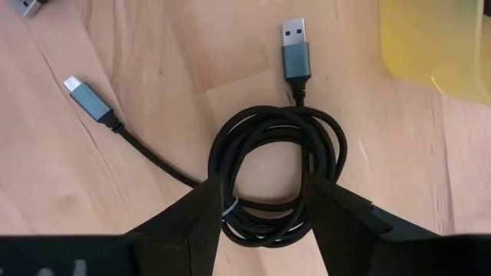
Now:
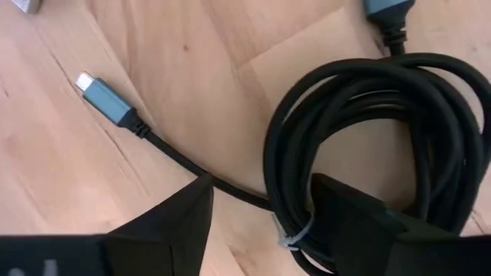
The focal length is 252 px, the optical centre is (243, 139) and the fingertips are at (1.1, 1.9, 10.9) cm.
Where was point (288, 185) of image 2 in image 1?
[223, 179]
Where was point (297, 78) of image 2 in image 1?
[237, 109]
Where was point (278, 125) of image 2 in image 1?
[220, 139]
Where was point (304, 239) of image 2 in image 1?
[229, 215]
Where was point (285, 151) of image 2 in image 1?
[223, 157]
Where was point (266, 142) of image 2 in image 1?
[211, 151]
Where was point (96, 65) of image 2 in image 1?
[83, 71]
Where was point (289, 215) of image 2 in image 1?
[221, 198]
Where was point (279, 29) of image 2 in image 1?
[229, 73]
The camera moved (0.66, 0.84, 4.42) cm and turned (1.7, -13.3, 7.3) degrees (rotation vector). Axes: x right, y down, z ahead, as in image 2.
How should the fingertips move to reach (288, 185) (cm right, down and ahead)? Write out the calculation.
Match in image 1: (223, 179)
Lens distortion: small
With the camera's turn undone = (223, 179) rotated by (-1.7, 13.3, -7.3) degrees = (288, 186)
Shift in y = 186 - 185 = 1 px, too small to triangulate
Depth ≈ 9.6 cm
Right of the camera = (x - centre x) × depth / focal length = (288 - 243) × 9.6 / 252 = 1.7 cm
Down from the camera = (y - centre y) × depth / focal length = (185 - 139) × 9.6 / 252 = 1.8 cm
Offset = (right, down, depth) - fingertips = (1.7, 1.8, 9.6) - (1.1, 1.9, 10.9) = (0.6, -0.1, -1.3) cm
Between the fingers? yes
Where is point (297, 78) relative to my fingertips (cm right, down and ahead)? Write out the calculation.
Match in image 1: (237, 109)
Lens distortion: small
With the camera's turn undone = (237, 109) rotated by (-1.7, 13.3, -7.3) degrees = (293, 113)
Shift in y = 113 - 78 = 35 px
Pixels from centre = 113 - 139 = -26 px
Depth = (focal length × move down - pixels from centre × move ahead) / shift = (252 × 0.84 - (-26) × 4.42) / 35 = (211.68 - (-114.92)) / 35 = 326.6 / 35 = 9.3 cm
Right of the camera = (x - centre x) × depth / focal length = (297 - 243) × 9.3 / 252 = 2.0 cm
Down from the camera = (y - centre y) × depth / focal length = (78 - 139) × 9.3 / 252 = -2.3 cm
Offset = (right, down, depth) - fingertips = (2.0, -2.3, 9.3) - (1.1, 1.9, 10.9) = (0.9, -4.2, -1.6) cm
Between the fingers? no
